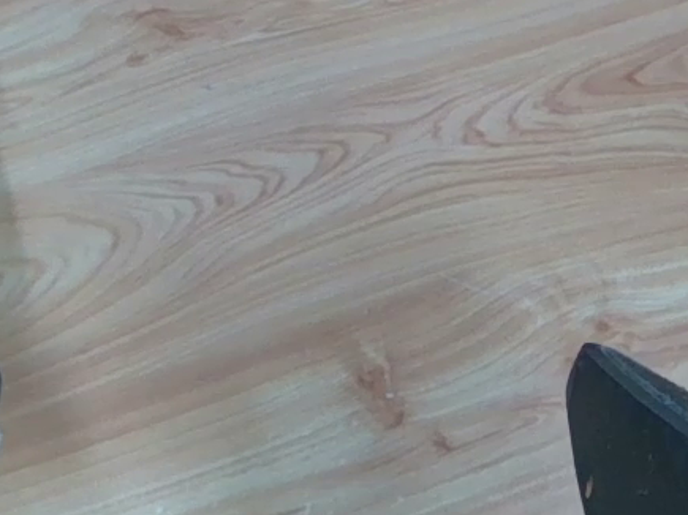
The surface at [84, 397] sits 39.1 centimetres from the camera.
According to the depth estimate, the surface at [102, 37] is 43.6 centimetres from the camera.
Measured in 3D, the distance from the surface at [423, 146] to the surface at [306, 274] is 7.4 centimetres.
